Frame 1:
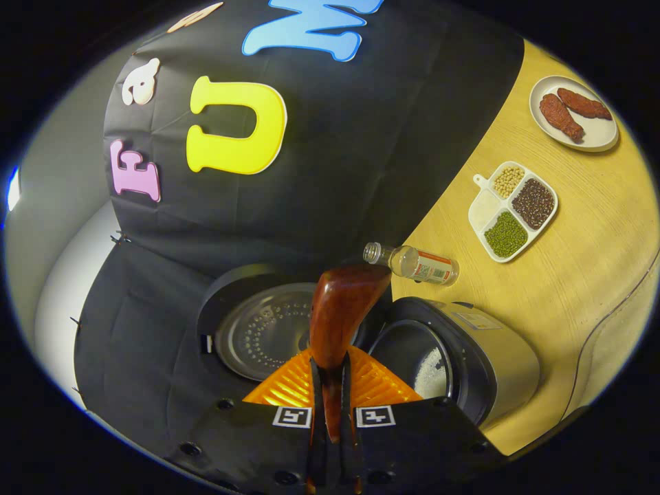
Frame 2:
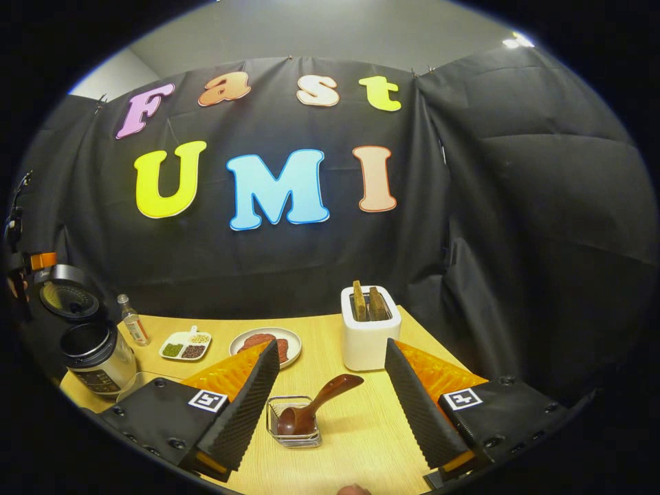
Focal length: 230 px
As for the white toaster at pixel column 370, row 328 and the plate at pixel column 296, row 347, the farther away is the plate.
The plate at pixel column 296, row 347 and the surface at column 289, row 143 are 79.1 centimetres apart.
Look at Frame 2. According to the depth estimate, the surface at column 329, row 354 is 52.4 centimetres from the camera.
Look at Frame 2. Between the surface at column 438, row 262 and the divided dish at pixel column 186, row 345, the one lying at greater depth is the surface at column 438, row 262.
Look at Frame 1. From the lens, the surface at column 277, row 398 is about 7.3 centimetres away.
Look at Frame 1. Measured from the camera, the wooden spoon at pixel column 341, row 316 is 9.1 centimetres away.
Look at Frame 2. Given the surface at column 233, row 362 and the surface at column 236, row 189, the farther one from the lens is the surface at column 236, row 189.
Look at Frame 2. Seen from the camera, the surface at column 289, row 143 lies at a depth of 74.6 centimetres.
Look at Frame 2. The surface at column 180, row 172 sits 64.9 centimetres from the camera.
